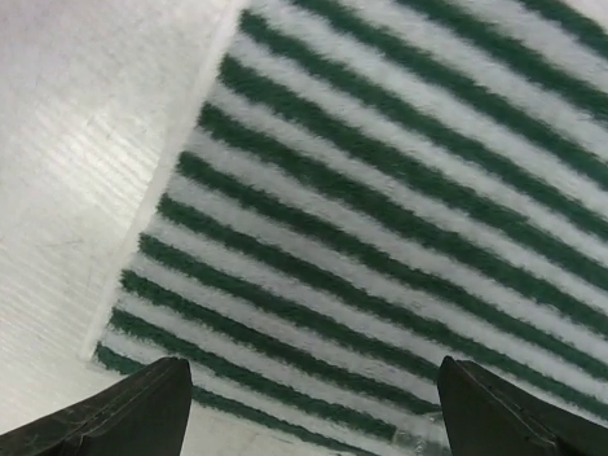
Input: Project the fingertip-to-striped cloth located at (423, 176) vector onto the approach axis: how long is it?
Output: approximately 7.7 cm
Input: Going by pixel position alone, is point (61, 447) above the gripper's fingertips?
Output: no
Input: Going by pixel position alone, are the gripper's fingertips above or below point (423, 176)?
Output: below
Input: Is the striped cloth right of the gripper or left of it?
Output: right
